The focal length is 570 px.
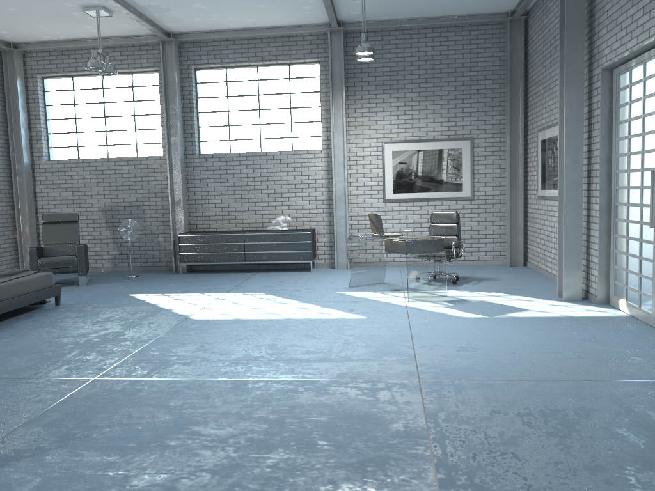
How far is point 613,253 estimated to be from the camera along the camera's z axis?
5.95 meters

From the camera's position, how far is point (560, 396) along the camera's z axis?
3.51 meters

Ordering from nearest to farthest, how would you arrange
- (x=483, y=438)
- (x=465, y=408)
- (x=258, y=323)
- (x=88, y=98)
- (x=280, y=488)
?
(x=280, y=488)
(x=483, y=438)
(x=465, y=408)
(x=258, y=323)
(x=88, y=98)

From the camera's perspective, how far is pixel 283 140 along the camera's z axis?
9.83 meters

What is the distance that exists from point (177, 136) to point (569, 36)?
616 cm

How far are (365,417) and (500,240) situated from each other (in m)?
6.77

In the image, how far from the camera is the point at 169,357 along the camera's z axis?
15.2ft

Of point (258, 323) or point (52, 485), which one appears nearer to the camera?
point (52, 485)

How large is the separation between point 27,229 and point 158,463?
862 cm

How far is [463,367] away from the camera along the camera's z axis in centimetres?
414

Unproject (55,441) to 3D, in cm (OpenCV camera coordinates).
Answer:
(-148, 107, 309)

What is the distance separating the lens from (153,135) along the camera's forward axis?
33.0 ft

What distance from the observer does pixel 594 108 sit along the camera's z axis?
6.11 metres

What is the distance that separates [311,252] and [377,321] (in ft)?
12.2

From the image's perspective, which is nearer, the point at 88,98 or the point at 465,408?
the point at 465,408

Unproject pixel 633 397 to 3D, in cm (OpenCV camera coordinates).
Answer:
(186, 93, 346)

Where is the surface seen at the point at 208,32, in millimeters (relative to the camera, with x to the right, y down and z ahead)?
(-1968, -3519, 9356)

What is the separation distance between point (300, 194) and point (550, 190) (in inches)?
158

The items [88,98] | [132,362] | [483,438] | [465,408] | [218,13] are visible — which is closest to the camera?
[483,438]

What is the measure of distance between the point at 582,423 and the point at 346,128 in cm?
696

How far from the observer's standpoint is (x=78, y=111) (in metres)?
10.2

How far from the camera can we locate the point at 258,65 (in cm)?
970
